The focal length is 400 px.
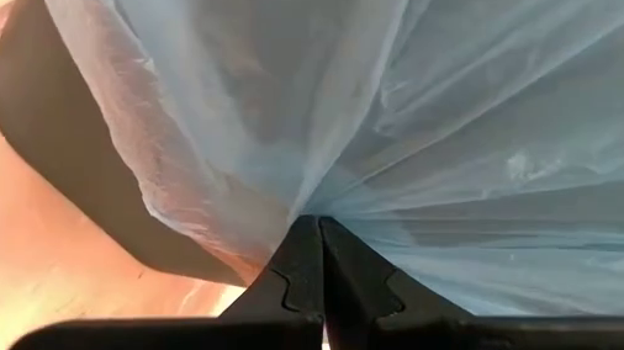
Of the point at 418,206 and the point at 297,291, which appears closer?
the point at 297,291

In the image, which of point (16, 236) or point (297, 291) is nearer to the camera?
point (297, 291)

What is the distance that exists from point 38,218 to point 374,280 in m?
0.159

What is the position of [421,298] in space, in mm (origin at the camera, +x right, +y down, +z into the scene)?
(17, 20, 65)

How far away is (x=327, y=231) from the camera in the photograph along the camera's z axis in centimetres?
9.3

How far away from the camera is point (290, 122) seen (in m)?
0.103

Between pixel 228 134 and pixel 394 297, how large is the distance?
0.061 metres

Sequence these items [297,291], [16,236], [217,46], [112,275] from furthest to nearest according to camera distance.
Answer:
[112,275] > [16,236] > [217,46] > [297,291]

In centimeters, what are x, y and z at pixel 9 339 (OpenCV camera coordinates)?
(-11.9, 6.5, 14.9)

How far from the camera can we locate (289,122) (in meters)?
0.103

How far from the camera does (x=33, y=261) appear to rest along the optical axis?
0.524 ft

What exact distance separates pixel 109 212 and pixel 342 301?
14.0cm

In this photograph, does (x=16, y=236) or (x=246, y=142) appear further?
(x=16, y=236)

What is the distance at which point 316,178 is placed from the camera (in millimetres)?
102

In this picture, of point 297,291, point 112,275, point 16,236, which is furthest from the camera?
point 112,275

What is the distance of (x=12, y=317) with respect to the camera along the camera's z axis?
0.495 feet

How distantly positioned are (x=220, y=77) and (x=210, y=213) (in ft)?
0.120

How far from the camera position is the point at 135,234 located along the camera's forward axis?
186mm

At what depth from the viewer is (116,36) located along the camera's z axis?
94 mm

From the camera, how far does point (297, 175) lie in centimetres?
10.2

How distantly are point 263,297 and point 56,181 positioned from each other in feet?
0.492

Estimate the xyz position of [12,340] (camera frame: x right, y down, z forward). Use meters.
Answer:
(-0.118, 0.066, 0.150)

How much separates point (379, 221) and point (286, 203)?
0.025m
